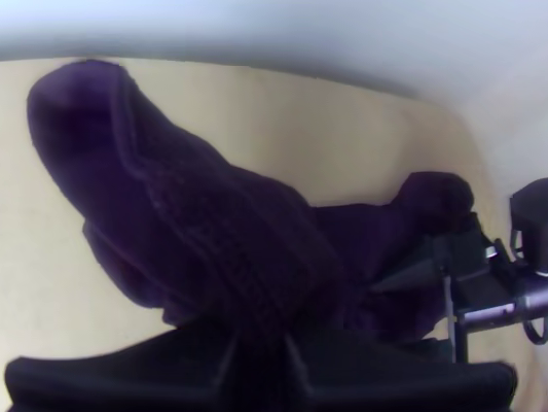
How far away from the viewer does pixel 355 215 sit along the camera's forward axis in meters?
0.36

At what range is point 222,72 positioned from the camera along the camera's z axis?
0.37 m

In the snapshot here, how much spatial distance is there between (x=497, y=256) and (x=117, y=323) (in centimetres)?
30.4

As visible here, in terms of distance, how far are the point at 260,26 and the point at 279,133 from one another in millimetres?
191

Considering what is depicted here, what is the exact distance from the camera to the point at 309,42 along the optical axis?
520 millimetres

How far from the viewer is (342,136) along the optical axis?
1.461ft

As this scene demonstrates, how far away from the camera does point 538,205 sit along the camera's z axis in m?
0.20

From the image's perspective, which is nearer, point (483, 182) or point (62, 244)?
point (62, 244)

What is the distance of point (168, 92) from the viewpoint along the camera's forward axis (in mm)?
322

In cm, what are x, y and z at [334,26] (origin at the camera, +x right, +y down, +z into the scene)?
(9.6, -27.8, 49.4)

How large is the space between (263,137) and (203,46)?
200 mm

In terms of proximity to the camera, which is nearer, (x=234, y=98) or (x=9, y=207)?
(x=9, y=207)

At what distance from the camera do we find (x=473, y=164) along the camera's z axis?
692 millimetres

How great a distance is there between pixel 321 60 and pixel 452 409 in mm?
603

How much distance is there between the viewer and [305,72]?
0.59m

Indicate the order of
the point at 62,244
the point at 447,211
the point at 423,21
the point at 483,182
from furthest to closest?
the point at 483,182
the point at 423,21
the point at 447,211
the point at 62,244

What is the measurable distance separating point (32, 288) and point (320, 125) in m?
0.36

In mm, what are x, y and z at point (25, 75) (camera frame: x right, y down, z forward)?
(-220, -119, 244)

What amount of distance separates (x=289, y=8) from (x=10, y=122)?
376 mm

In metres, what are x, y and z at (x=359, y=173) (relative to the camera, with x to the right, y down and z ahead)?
(0.107, -0.041, 0.435)

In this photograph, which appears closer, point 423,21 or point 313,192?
point 313,192

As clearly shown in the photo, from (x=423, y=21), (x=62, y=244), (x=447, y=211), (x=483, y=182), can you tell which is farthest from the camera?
(x=483, y=182)

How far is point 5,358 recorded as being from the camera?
6.64 inches
